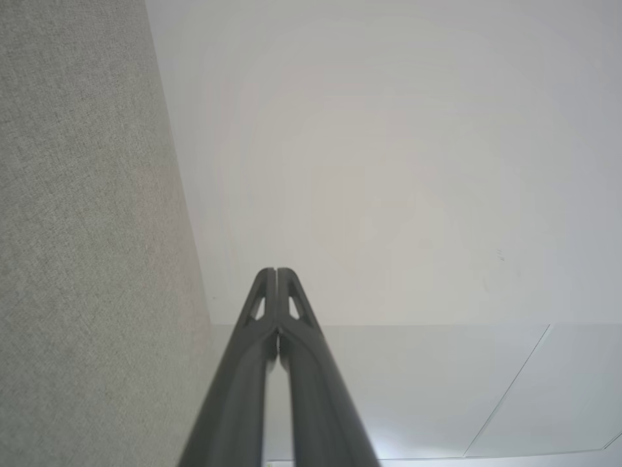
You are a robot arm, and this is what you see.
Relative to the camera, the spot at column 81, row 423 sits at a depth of 0.18 m.
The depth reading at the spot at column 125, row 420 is 0.23 m.
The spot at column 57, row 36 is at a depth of 0.17 m.
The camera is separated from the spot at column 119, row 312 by 0.23 m.
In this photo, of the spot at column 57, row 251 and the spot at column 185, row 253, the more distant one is the spot at column 185, row 253.
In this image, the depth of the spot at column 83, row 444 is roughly 0.19 m.
